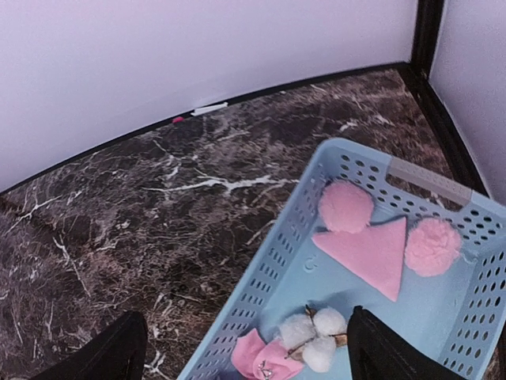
After mirroring the image left-to-right, which would appear higher, the pink felt triangle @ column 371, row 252 or the white cotton ornament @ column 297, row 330? Answer: the pink felt triangle
Is the gripper's horizontal pixel coordinate smaller or larger than the white cotton ornament's, when x is measured from the left edge of the camera image? Answer: smaller
Mirror this picture across its vertical midline: is the pink felt triangle now right or left of centre? Answer: left
Would a small leftward step of the gripper, as seen by the wrist camera, shrink its side-to-side gap to the white cotton boll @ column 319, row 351? Answer: no
Turning the photo upside down by flipping it top to bottom, on which side would the pink felt triangle appear, right or left? Answer: right
